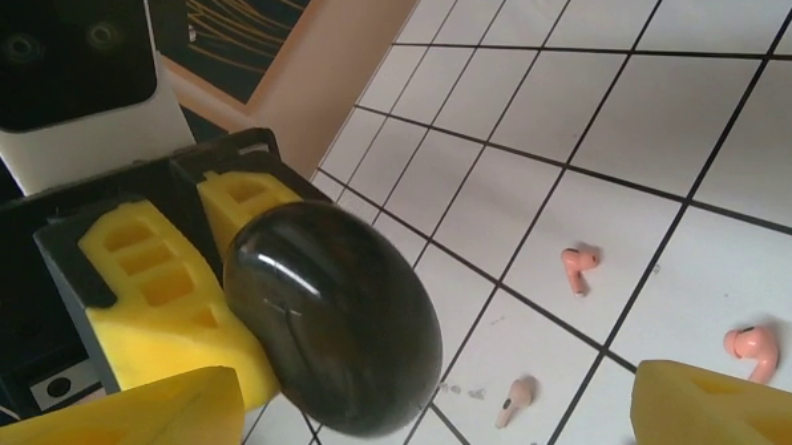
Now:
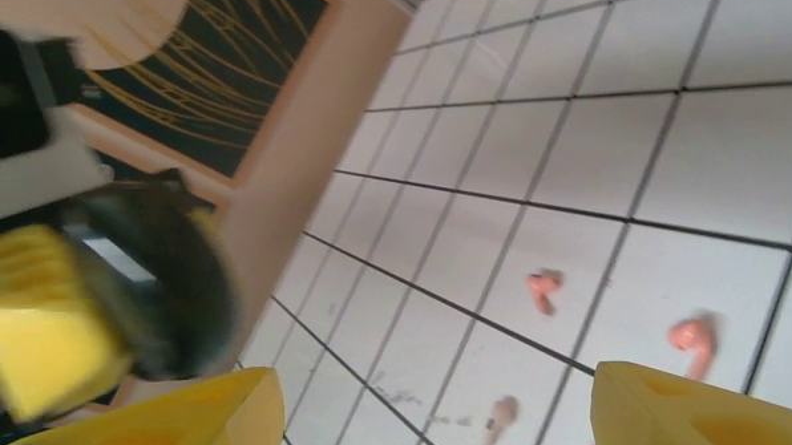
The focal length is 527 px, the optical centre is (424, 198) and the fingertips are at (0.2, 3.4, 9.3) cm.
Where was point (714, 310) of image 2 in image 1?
[781, 317]
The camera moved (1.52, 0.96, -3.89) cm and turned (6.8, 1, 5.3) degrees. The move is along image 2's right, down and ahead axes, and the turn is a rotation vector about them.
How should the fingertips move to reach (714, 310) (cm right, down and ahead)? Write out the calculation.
Same point in image 1: (781, 317)
Lens distortion: small
Corrected for the turn = (781, 317) rotated by (-6.8, -1, -5.3) degrees = (791, 349)
Disparity in x = 791 - 714 = 77 px
Pixels from centre = 791 - 424 = 367 px
Depth = (focal length * move right - pixels from centre * move ahead) / disparity = (527 * 1.52 - 367 * (-3.89)) / 77 = (801.04 - (-1427.63)) / 77 = 2228.67 / 77 = 28.9 cm
Right of the camera = (x - centre x) * depth / focal length = (714 - 424) * 28.9 / 527 = 15.9 cm
Down from the camera = (y - centre y) * depth / focal length = (310 - 198) * 28.9 / 527 = 6.1 cm
Offset = (right, down, depth) - fingertips = (15.9, 6.1, 28.9) - (0.2, 3.4, 9.3) = (15.7, 2.7, 19.6) cm
Between the fingers? no
